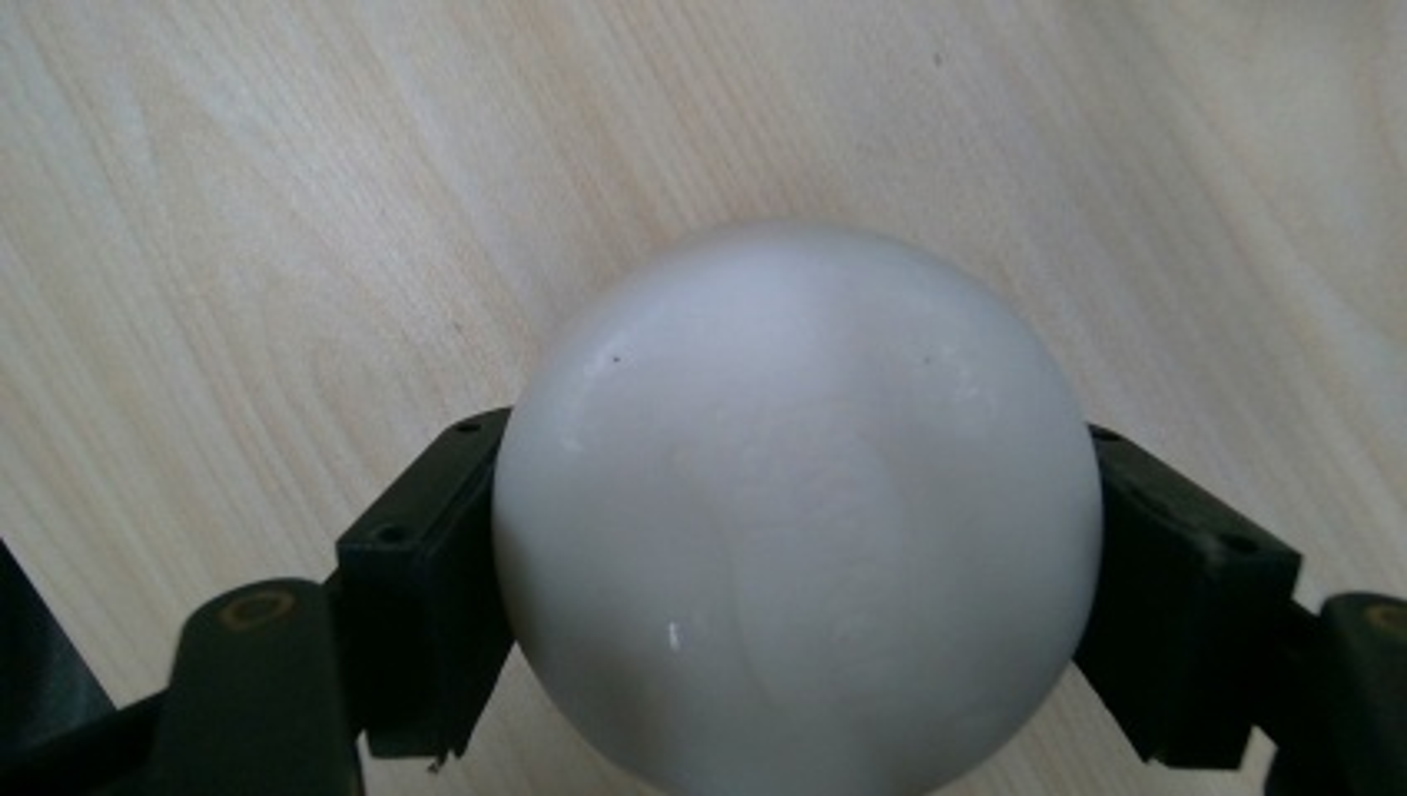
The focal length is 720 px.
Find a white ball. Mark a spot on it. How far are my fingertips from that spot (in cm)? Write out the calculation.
Where the fingertips would meet: pixel (759, 439), depth: about 11.2 cm
White ball: pixel (798, 489), depth: about 6.6 cm
Forward = object depth - fingertip depth = 6.6 - 11.2 = -4.6 cm
Right of the fingertips: about 0.0 cm
Down from the fingertips: about 0.2 cm
Straight-line distance = sqrt(forward^2 + right^2 + down^2) = sqrt((-4.6)^2 + 0.0^2 + 0.2^2) = 4.6 cm
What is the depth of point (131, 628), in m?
0.135
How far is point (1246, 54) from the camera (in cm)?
12.0
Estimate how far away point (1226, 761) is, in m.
0.070
